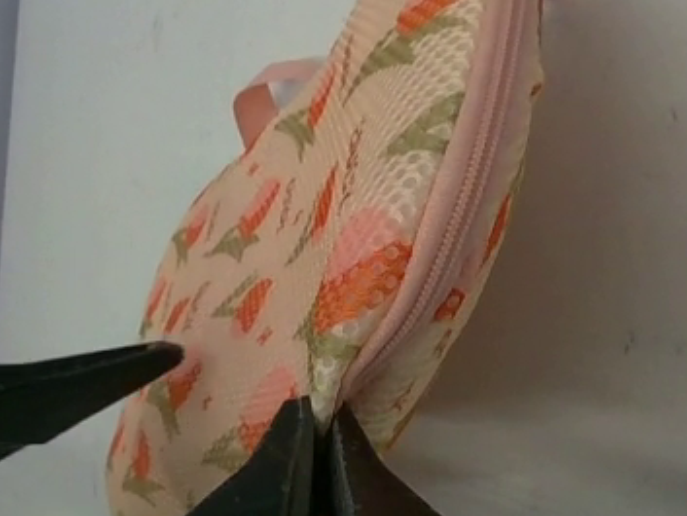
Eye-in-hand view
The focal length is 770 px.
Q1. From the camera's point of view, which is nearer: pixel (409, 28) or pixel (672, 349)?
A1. pixel (409, 28)

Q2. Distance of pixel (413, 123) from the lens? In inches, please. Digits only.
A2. 5.4

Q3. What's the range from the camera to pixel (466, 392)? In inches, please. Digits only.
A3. 10.5

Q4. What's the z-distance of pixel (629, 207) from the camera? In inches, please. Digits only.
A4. 8.9

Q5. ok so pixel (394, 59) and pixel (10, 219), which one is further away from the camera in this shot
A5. pixel (10, 219)

